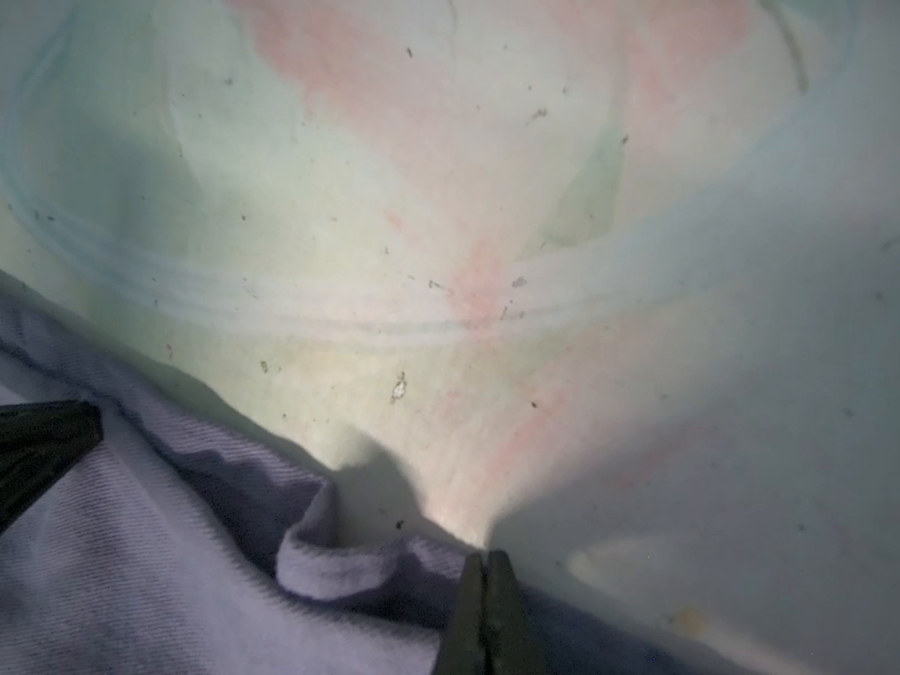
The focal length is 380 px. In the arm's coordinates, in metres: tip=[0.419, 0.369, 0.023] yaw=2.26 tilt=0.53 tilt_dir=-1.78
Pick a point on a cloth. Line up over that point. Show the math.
Cloth: pixel (171, 565)
Where the gripper would land: (482, 558)
Error right in the image ≈ -0.100 m
Error up in the image ≈ -0.014 m
Image right, in the arm's axes = (cos(yaw), sin(yaw)) = (cos(2.26), sin(2.26)) = (-0.636, 0.772)
Image up, in the arm's axes = (-sin(yaw), cos(yaw)) = (-0.772, -0.636)
Move = error right * image right + error up * image up = -0.100 * (-0.636, 0.772) + (-0.014) * (-0.772, -0.636) = (0.074, -0.068) m
Goal = tip + move = (0.419, 0.369) + (0.074, -0.068) = (0.493, 0.301) m
Length of the move = sqrt(0.074^2 + (-0.068)^2) = 0.100 m
Already lined up (within 0.02 m)? 0.100 >= 0.02, so no
